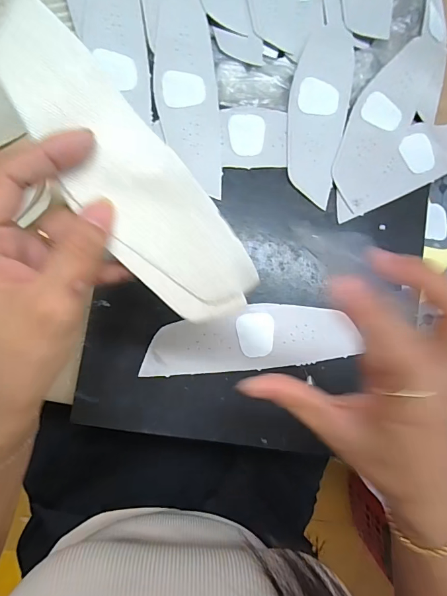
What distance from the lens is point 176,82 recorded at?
34.6 cm

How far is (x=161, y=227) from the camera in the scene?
0.198 m

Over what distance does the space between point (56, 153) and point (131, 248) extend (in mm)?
54

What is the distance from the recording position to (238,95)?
355mm

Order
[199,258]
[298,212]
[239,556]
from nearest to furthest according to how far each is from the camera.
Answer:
[199,258], [239,556], [298,212]

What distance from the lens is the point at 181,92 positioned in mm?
347

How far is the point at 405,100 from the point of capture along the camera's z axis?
37.4cm

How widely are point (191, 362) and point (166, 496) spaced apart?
0.149 meters

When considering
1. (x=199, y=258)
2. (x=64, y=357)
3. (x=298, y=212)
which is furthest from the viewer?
(x=298, y=212)

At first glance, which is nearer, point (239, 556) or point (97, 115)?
point (97, 115)

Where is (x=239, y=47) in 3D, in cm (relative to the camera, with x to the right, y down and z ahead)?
(1.5, -24.1, 36.6)

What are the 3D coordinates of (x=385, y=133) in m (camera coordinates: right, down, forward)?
(0.156, -0.159, 0.366)

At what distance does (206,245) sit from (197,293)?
0.027 meters

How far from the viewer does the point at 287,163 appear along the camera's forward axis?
1.164ft

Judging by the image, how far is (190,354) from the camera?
0.332 meters

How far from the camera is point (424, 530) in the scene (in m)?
0.223

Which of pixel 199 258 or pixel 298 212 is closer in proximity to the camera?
pixel 199 258

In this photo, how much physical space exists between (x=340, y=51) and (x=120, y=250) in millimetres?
328

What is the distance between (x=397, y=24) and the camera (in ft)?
1.221

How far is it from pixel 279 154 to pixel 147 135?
196 millimetres

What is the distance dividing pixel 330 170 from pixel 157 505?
0.363 metres

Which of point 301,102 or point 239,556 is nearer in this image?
point 239,556

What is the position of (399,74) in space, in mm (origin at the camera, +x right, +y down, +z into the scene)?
(173, -220, 374)
